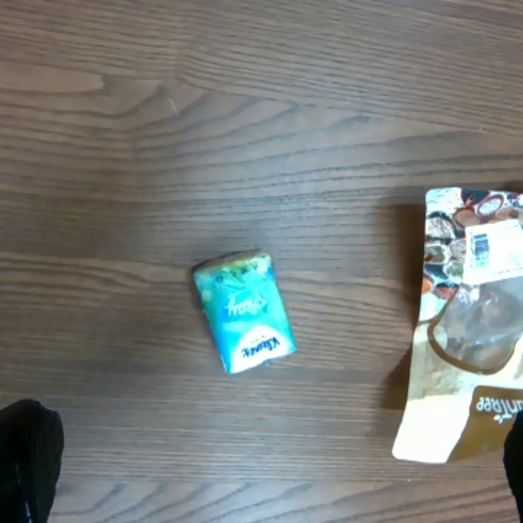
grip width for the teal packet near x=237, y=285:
4.9 centimeters.
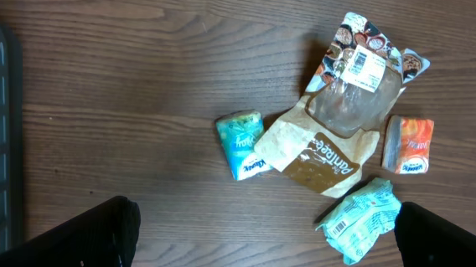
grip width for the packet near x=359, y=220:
6.9 centimeters.
